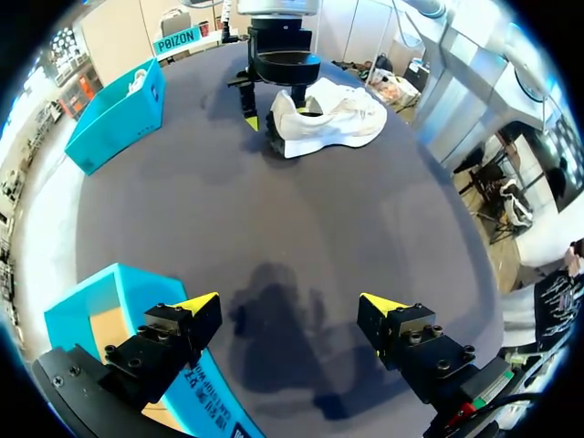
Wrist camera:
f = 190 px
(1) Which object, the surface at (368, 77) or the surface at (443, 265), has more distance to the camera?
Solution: the surface at (368, 77)
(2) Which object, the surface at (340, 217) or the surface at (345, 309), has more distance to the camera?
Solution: the surface at (340, 217)
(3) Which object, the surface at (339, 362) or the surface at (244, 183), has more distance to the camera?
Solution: the surface at (244, 183)
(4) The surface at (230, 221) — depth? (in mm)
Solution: about 300 millimeters
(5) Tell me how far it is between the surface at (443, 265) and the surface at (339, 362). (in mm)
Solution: about 268 millimeters
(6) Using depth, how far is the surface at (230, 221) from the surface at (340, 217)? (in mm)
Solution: about 180 millimeters
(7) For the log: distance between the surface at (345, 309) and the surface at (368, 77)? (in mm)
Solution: about 2560 millimeters
